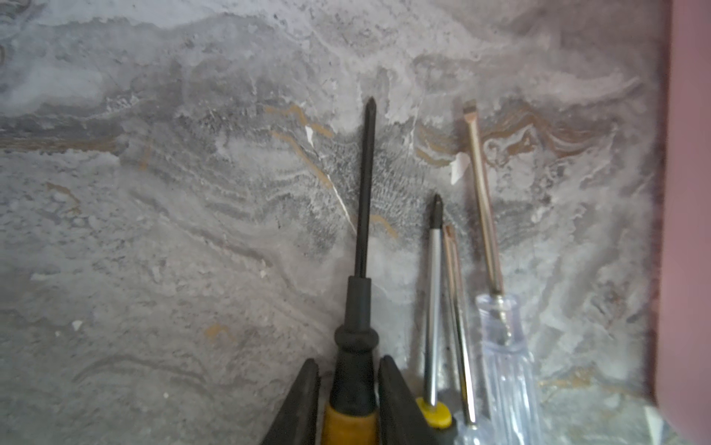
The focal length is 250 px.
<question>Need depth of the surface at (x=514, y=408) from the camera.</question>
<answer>That's 101 millimetres.</answer>
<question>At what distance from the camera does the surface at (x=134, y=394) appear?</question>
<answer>95 millimetres.</answer>
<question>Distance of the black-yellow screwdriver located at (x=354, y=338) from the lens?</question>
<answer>Close to 86 millimetres.</answer>
